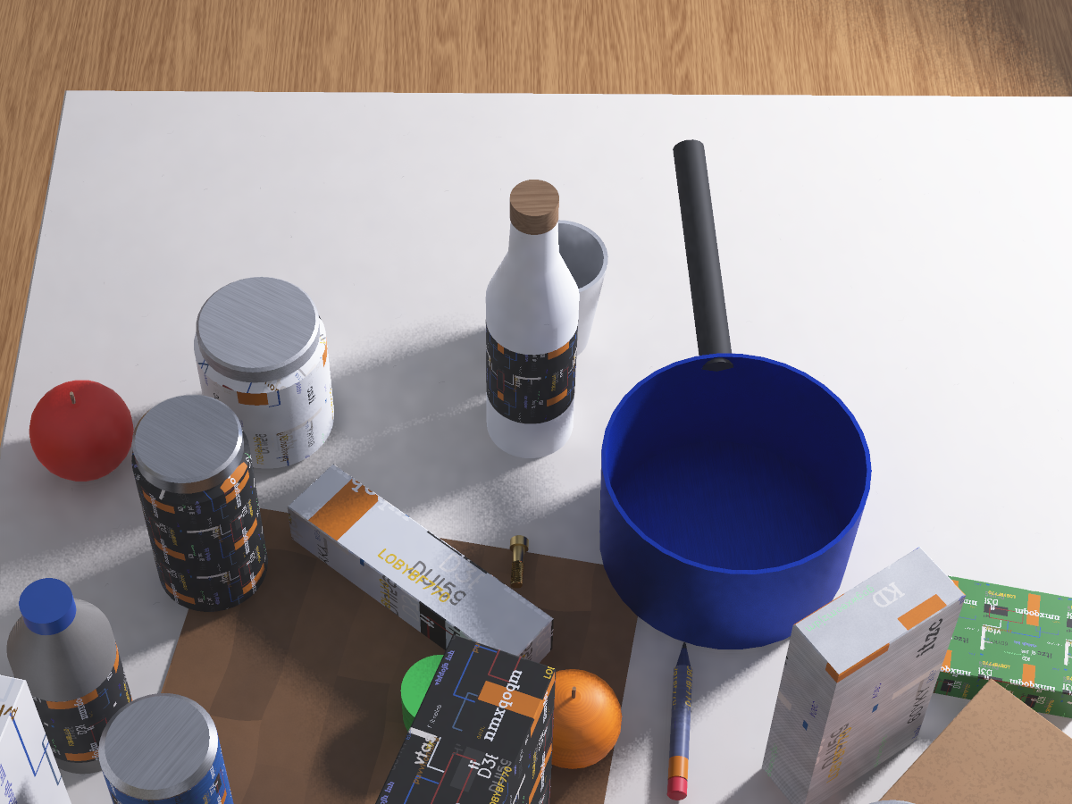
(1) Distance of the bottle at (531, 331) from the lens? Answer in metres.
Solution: 1.32
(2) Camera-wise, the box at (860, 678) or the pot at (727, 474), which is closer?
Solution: box
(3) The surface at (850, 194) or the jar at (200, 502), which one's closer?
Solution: jar at (200, 502)
